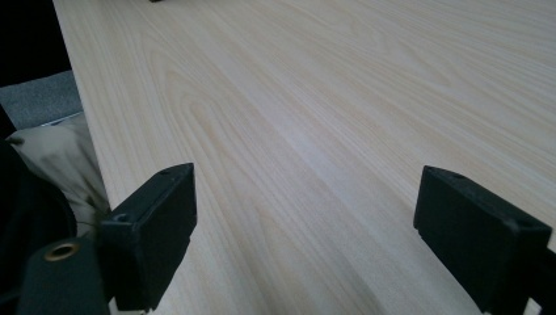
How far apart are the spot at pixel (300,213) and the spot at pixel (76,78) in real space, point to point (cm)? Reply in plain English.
Going straight from the spot at pixel (300,213) to the spot at pixel (76,78) covers 22.4 centimetres.
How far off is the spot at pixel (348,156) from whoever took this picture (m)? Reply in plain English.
The spot at pixel (348,156) appears at a camera distance of 0.172 metres.
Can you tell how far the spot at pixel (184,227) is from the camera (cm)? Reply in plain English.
The camera is separated from the spot at pixel (184,227) by 8.6 centimetres.
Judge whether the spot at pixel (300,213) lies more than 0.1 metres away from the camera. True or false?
true
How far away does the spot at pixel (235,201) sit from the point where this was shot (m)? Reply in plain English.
The z-distance from the camera to the spot at pixel (235,201) is 0.155 metres.
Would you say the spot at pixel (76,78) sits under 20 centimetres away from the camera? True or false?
false
